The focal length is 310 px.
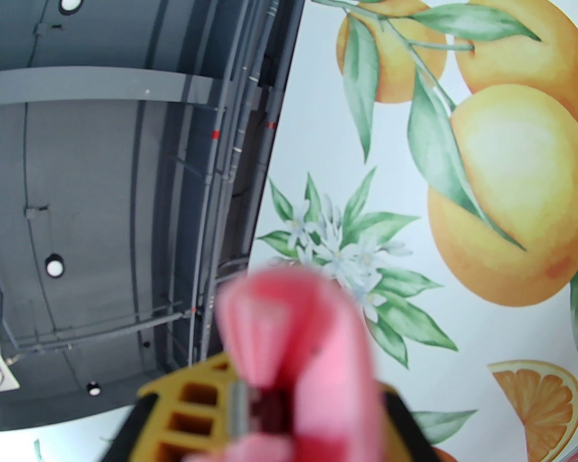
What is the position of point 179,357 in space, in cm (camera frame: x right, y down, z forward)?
(-114.0, 175.1, 333.3)

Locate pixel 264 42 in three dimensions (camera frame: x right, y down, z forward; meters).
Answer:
(-0.043, -1.229, 1.844)

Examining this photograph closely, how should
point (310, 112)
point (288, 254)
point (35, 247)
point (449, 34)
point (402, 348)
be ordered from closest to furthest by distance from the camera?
point (449, 34) → point (402, 348) → point (310, 112) → point (288, 254) → point (35, 247)

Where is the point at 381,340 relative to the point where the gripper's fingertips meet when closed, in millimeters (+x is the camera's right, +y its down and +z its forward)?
(200, 177, 397)

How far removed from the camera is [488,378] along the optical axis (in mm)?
326

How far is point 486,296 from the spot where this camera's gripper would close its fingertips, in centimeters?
40.9

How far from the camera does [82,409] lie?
246.2 centimetres

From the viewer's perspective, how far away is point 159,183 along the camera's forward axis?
2.54 meters

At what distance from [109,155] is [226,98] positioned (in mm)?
1027

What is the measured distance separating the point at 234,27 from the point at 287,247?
1.89 m

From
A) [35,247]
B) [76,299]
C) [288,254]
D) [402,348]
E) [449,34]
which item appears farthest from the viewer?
[76,299]

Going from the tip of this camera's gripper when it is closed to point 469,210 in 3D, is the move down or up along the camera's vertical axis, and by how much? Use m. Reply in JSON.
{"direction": "up", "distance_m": 0.059}

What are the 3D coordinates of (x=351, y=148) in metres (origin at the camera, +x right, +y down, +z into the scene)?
(0.138, -0.118, 0.494)

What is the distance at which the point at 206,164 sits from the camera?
2229mm

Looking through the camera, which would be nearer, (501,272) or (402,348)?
(501,272)

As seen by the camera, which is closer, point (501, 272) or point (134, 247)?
point (501, 272)

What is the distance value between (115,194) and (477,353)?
254.9cm

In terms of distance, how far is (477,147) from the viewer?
1.095ft

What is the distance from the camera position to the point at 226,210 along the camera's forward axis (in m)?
2.36

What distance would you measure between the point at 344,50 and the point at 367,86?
0.293 ft

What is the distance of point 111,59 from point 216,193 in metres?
1.38

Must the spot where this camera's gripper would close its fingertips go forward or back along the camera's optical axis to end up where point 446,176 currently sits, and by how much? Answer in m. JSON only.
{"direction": "forward", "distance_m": 0.288}

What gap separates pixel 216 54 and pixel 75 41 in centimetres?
112.1

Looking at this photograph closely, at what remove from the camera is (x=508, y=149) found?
0.975ft

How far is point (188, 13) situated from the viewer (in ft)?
6.54

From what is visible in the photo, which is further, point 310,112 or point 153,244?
point 153,244

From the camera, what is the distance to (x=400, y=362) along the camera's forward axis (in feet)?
1.50
